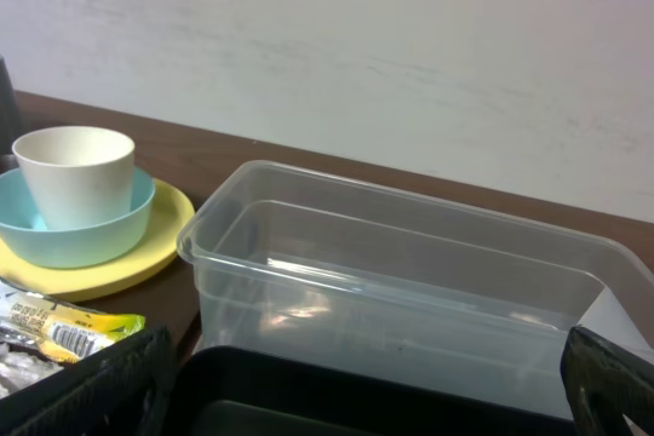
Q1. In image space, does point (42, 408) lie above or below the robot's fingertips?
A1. below

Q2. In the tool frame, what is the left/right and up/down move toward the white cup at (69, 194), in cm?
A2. left 21.7 centimeters and down 3.3 centimeters

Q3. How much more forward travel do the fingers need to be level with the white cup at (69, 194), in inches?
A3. approx. 7.6 inches

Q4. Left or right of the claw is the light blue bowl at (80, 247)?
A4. left

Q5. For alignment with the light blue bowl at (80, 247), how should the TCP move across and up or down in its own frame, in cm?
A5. left 21.4 centimeters and down 7.2 centimeters

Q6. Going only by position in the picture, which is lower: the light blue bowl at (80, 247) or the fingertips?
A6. the fingertips

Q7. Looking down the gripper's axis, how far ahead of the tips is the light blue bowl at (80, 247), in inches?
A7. approx. 7.2 inches

